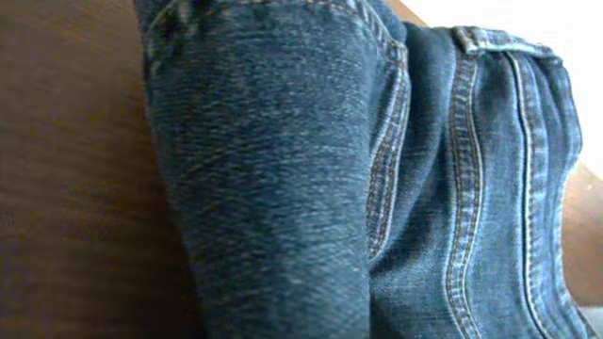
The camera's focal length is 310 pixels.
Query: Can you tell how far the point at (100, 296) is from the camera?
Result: approx. 9.1 centimeters
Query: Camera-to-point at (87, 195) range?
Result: approx. 9.6 centimeters
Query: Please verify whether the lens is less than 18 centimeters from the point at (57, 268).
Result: yes
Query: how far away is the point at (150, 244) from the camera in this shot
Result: approx. 10.3 centimeters
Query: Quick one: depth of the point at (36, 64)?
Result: approx. 9.7 centimeters
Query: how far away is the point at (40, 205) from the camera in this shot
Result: approx. 8.8 centimeters
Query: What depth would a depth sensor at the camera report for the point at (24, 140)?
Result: approx. 9.0 centimeters
